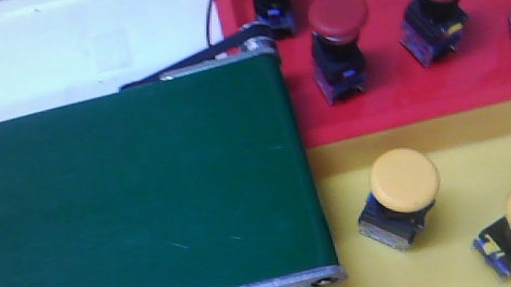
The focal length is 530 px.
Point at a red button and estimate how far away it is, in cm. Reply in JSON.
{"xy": [338, 14], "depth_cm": 34.3}
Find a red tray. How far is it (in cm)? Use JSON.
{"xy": [486, 73], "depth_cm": 40.2}
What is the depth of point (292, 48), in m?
0.433
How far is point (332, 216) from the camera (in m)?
0.376
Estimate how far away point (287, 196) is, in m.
0.312
